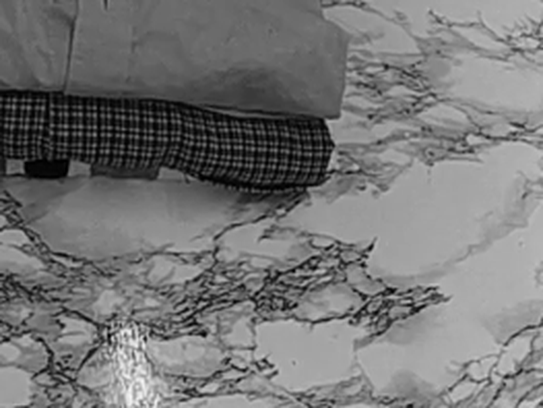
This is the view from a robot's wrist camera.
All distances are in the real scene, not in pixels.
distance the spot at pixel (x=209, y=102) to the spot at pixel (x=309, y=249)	4.3 inches
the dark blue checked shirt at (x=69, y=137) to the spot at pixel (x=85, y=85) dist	1.1 inches
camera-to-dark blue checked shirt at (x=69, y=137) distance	13.2 inches
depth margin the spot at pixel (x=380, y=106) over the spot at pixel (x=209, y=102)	5.2 inches
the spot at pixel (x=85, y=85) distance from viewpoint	12.7 inches
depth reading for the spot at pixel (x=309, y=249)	16.1 inches
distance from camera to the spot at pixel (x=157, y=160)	14.2 inches
